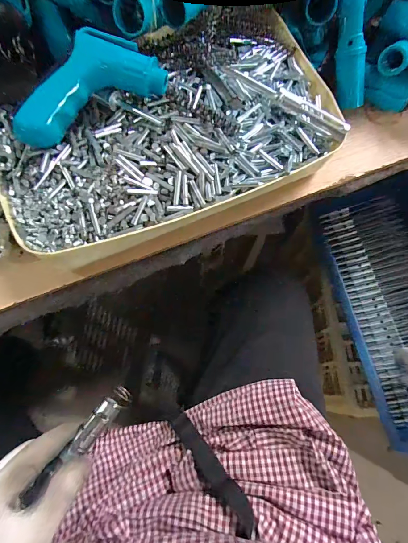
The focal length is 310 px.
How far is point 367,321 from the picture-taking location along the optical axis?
1.681 ft

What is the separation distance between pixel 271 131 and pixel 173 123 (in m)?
0.10

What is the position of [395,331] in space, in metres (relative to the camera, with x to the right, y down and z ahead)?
(0.309, 0.097, 0.494)

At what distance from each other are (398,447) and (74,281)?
0.46 metres

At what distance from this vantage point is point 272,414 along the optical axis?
0.36 meters

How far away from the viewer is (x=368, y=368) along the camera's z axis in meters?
0.46

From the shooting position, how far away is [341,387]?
1.937 ft

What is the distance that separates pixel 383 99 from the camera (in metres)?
0.36

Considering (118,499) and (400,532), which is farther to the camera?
(400,532)

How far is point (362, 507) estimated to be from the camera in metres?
0.32

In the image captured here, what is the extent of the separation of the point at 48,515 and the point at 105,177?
0.912 feet

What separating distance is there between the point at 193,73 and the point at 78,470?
387 millimetres

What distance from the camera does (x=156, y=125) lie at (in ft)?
0.97

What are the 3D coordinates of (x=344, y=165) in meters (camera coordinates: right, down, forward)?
(0.160, -0.121, 0.350)

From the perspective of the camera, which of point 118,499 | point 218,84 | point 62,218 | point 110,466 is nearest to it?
point 62,218

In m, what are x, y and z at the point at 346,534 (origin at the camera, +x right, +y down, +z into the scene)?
(0.142, 0.262, 0.305)

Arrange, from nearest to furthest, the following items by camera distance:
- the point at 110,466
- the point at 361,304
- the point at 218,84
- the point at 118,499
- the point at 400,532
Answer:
the point at 218,84
the point at 118,499
the point at 110,466
the point at 361,304
the point at 400,532

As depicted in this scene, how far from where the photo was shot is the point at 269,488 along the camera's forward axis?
0.33m

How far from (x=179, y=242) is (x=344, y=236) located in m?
0.37

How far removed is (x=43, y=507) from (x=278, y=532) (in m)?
0.22

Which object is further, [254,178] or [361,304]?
[361,304]

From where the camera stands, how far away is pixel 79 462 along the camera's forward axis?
0.843 feet
